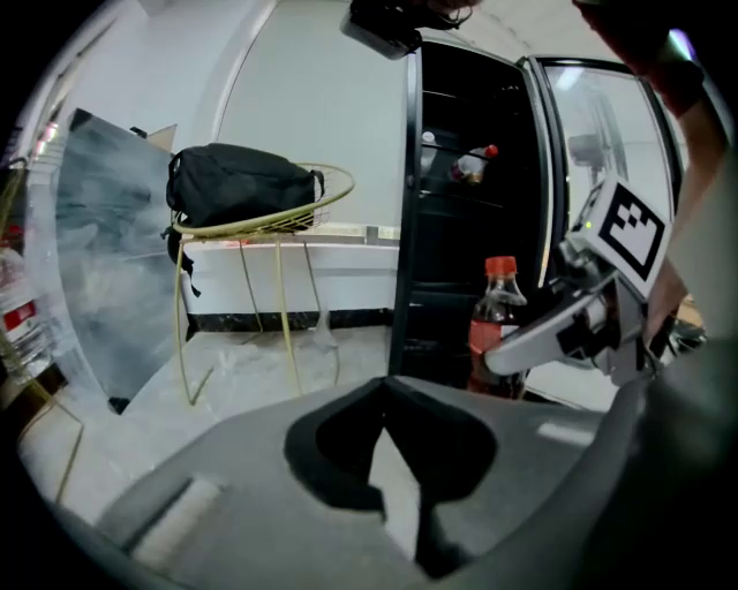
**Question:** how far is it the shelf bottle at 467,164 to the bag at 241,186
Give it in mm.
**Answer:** 603 mm

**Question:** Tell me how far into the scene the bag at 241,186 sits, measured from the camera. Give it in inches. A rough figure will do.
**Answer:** 10 in

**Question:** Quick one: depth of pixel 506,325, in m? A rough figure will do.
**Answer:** 0.13 m

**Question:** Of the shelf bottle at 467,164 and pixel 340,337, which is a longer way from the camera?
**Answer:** pixel 340,337

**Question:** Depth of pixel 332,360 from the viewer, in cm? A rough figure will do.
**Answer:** 57 cm

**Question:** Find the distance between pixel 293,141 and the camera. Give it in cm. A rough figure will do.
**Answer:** 68 cm

